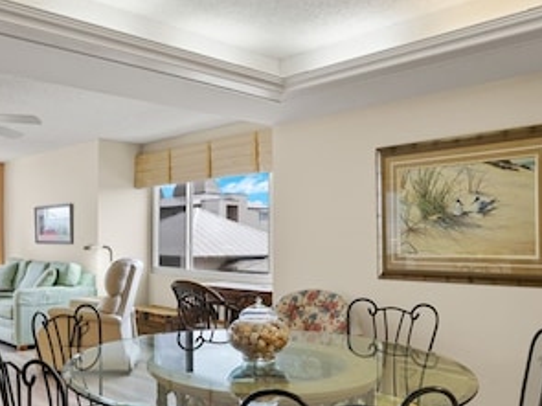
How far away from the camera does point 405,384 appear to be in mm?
2268

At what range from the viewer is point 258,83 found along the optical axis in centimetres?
369

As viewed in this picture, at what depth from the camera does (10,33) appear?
8.34 feet

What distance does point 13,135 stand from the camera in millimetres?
4916

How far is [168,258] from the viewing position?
662 cm

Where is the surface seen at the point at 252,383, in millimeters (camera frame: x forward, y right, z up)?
(2099, -71, -657)

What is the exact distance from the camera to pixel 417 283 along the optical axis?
387 centimetres

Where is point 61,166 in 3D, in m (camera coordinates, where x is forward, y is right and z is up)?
(7.08, -2.63, 0.46)

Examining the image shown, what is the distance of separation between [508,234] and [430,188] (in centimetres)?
53

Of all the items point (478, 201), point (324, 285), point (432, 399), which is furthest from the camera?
point (324, 285)

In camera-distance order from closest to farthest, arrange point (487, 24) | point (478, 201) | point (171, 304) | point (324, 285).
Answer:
point (487, 24)
point (478, 201)
point (324, 285)
point (171, 304)

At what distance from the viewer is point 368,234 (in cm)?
411

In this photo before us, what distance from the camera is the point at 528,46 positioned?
305 cm

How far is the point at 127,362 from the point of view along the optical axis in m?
2.42

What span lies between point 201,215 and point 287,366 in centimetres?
404

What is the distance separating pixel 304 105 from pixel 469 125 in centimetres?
105

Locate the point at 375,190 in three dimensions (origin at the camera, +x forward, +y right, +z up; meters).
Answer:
(4.08, 0.68, 0.08)

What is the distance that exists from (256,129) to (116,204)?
2.10 m

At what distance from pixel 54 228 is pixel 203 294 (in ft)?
10.0

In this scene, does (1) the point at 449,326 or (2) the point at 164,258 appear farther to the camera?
(2) the point at 164,258

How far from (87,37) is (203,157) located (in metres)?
3.18

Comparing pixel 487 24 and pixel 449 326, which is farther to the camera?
pixel 449 326
